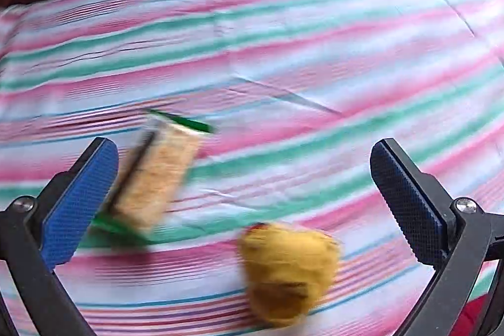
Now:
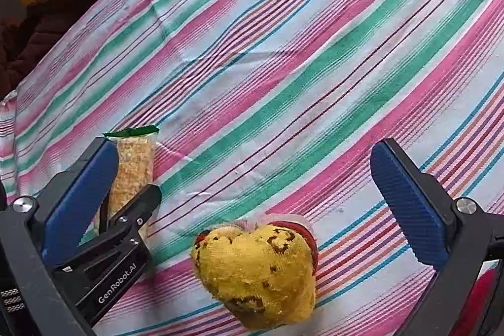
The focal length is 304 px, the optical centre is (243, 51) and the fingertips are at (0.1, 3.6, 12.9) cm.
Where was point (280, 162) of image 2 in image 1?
[302, 191]
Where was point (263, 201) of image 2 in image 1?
[280, 218]
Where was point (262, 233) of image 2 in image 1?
[313, 233]
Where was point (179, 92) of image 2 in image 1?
[225, 100]
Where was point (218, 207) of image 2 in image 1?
[236, 211]
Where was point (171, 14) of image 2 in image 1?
[234, 31]
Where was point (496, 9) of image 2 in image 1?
[484, 143]
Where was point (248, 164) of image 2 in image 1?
[275, 184]
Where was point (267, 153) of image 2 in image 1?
[295, 182]
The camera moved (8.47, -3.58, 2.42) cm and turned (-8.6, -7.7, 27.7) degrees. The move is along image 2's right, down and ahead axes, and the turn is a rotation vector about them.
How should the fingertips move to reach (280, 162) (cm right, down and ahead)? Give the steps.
Same point in image 1: (302, 191)
Lens distortion: too large to triangulate
Depth ≈ 18.4 cm
Right of the camera ≈ 2.3 cm
Down from the camera ≈ 7.1 cm
From the fingertips = (right, down, depth) - fingertips = (2.3, 7.1, 18.4) - (0.1, 3.6, 12.9) = (2.2, 3.5, 5.5) cm
Between the fingers? no
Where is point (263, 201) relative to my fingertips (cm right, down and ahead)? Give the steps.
Same point in image 1: (280, 218)
Lens distortion: too large to triangulate
Depth ≈ 17.5 cm
Right of the camera ≈ 1.3 cm
Down from the camera ≈ 9.5 cm
From the fingertips = (right, down, depth) - fingertips = (1.3, 9.5, 17.5) - (0.1, 3.6, 12.9) = (1.2, 5.9, 4.6) cm
Between the fingers? no
